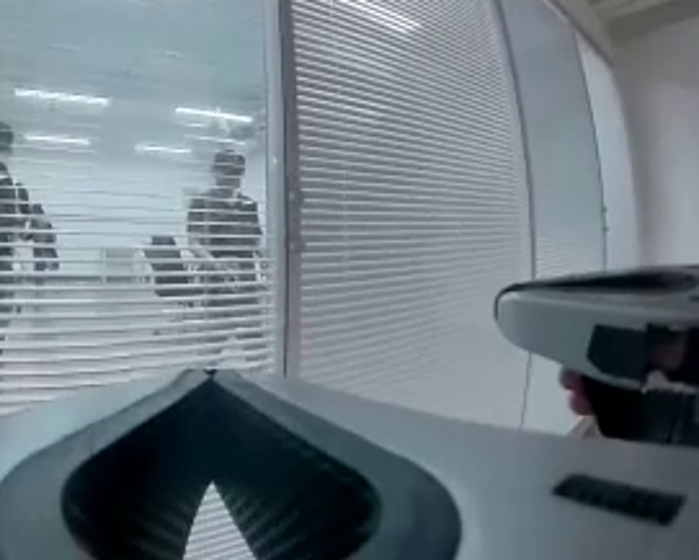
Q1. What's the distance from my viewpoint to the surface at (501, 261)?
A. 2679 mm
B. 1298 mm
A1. B

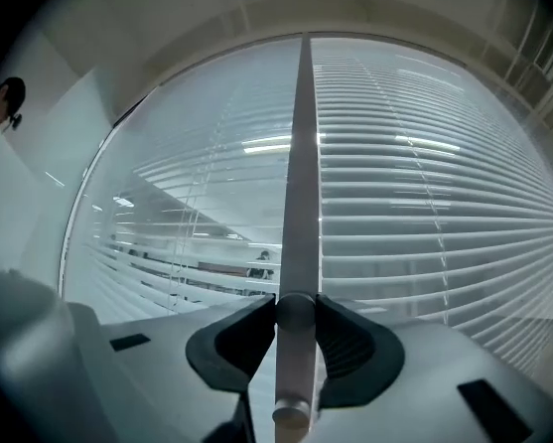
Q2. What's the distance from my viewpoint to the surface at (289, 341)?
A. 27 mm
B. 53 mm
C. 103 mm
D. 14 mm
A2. C

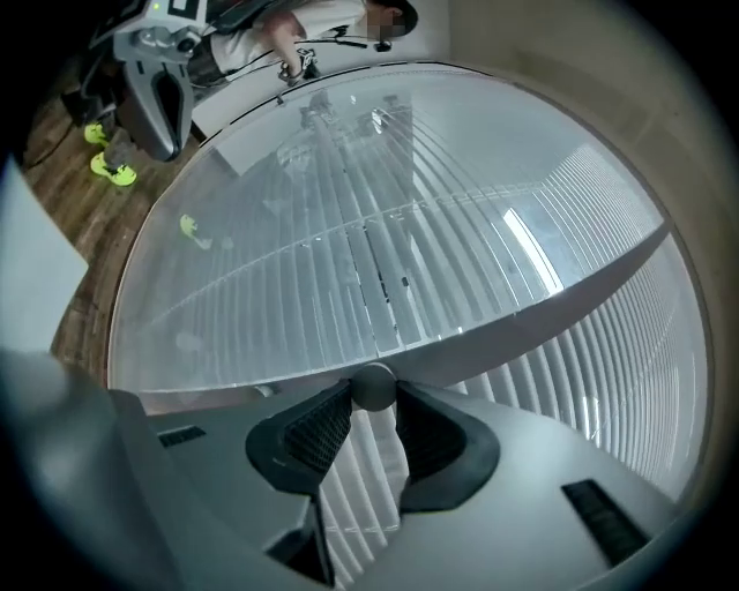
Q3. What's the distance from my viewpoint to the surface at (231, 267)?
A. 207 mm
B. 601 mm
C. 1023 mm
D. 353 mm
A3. A

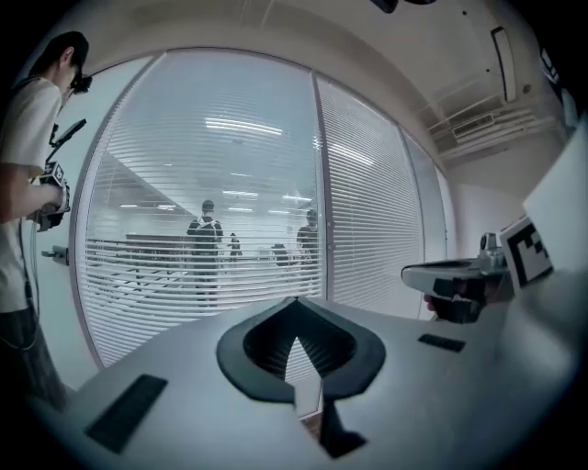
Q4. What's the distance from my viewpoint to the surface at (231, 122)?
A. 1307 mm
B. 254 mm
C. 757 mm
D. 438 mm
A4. D

